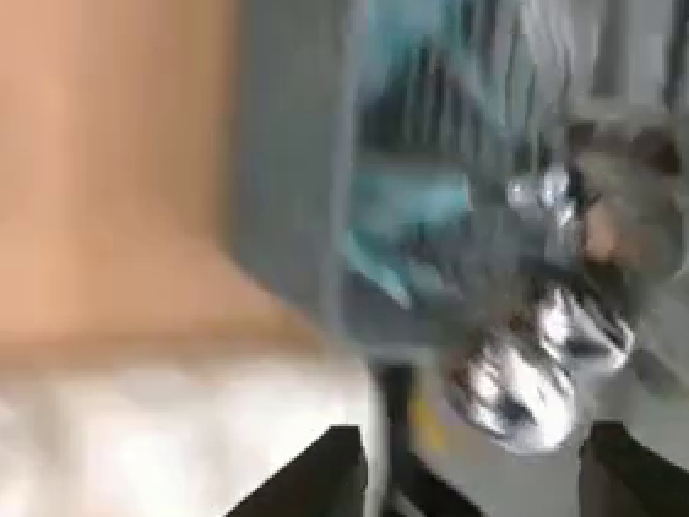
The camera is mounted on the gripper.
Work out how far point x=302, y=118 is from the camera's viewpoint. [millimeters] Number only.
282

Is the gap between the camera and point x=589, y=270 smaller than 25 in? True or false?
True.

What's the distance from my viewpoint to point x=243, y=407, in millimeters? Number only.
376

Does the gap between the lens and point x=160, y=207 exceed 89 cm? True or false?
False.

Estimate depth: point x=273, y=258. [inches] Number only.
12.3

